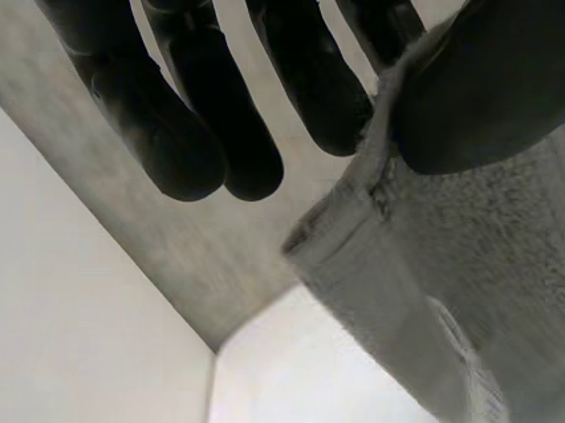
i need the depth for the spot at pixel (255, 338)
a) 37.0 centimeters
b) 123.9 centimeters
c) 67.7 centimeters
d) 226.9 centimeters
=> c
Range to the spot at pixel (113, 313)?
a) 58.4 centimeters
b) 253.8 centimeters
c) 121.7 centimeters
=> a
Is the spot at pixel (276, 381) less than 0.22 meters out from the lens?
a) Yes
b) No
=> b
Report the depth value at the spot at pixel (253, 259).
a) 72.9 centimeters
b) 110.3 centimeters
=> a
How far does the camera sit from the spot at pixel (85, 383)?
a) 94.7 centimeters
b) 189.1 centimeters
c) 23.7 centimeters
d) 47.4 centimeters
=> d
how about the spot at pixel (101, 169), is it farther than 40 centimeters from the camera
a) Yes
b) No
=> a
